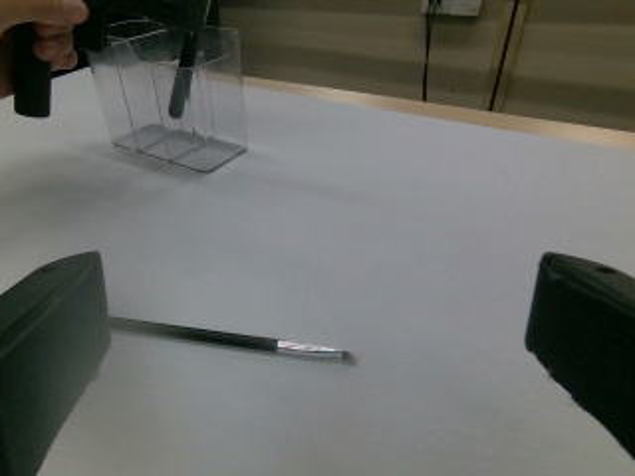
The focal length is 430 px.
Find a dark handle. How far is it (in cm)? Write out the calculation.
Pixel: (30, 70)
Edges: (12, 70), (50, 70)
Size in the image = 50 − 12 = 38 px
True size ≈ 2.4 cm
Depth = focal length × true size / size in the image = 430 × 2.4 / 38 = 27.2 cm
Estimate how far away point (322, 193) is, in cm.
32.1
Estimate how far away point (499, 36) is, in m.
1.29
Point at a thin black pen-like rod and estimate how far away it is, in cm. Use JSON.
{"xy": [205, 336], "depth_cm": 21.5}
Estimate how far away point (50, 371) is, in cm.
6.6
